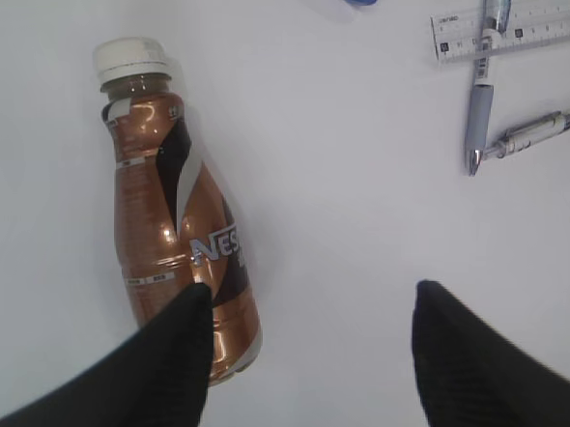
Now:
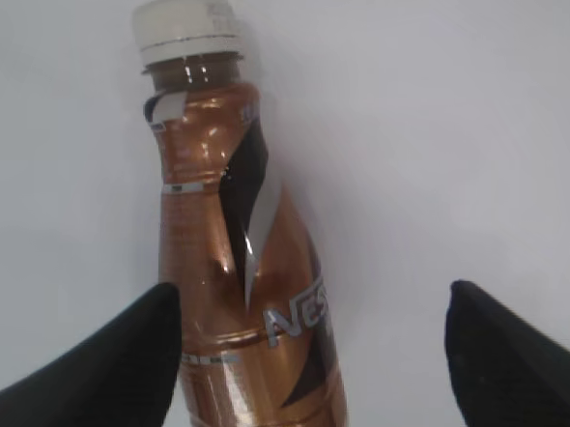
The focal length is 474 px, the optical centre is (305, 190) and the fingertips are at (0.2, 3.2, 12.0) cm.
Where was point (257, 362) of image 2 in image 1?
[187, 277]
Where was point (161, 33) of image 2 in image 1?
[113, 61]
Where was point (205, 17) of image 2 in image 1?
[143, 50]
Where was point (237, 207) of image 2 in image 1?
[169, 172]
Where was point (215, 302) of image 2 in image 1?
[155, 238]
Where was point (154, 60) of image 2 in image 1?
[108, 79]
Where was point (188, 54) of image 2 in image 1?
[132, 74]
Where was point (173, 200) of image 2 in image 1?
[124, 171]
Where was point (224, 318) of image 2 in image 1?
[162, 248]
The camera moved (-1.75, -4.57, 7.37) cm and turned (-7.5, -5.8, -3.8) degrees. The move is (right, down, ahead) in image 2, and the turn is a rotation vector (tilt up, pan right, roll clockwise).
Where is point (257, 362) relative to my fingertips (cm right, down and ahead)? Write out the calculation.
Match in image 1: (187, 277)
Lens distortion: small
With the camera's turn undone = (187, 277) rotated by (7.5, 5.8, 3.8) degrees = (235, 207)
Parallax in y = 207 - 362 = -155 px
Pixels from centre = 207 - 190 = 17 px
Depth = (focal length × move down - pixels from centre × move ahead) / parallax = (474 × (-4.57) - 17 × 7.37) / (-155) = (-2166.18 - 125.29) / (-155) = -2291.47 / (-155) = 14.8 cm
Right of the camera = (x - centre x) × depth / focal length = (257 - 305) × 14.8 / 474 = -1.5 cm
Down from the camera = (y - centre y) × depth / focal length = (362 - 190) × 14.8 / 474 = 5.4 cm
From the fingertips = (right, down, depth) - fingertips = (-1.5, 5.4, 14.8) - (0.2, 3.2, 12.0) = (-1.7, 2.2, 2.8) cm
Between the fingers? no
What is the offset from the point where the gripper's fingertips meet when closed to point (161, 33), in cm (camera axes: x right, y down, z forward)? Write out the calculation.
Match in image 1: (113, 61)
Lens distortion: small
With the camera's turn undone = (113, 61) rotated by (7.5, 5.8, 3.8) degrees = (170, -14)
Parallax in y = -14 - 33 = -47 px
Pixels from centre = -14 - 190 = -204 px
Depth = (focal length × move down - pixels from centre × move ahead) / parallax = (474 × (-4.57) - (-204) × 7.37) / (-47) = (-2166.18 - (-1503.48)) / (-47) = -662.7 / (-47) = 14.1 cm
Right of the camera = (x - centre x) × depth / focal length = (161 - 305) × 14.1 / 474 = -4.3 cm
Down from the camera = (y - centre y) × depth / focal length = (33 - 190) × 14.1 / 474 = -4.7 cm
From the fingertips = (right, down, depth) - fingertips = (-4.3, -4.7, 14.1) - (0.2, 3.2, 12.0) = (-4.5, -7.9, 2.1) cm
Between the fingers? no
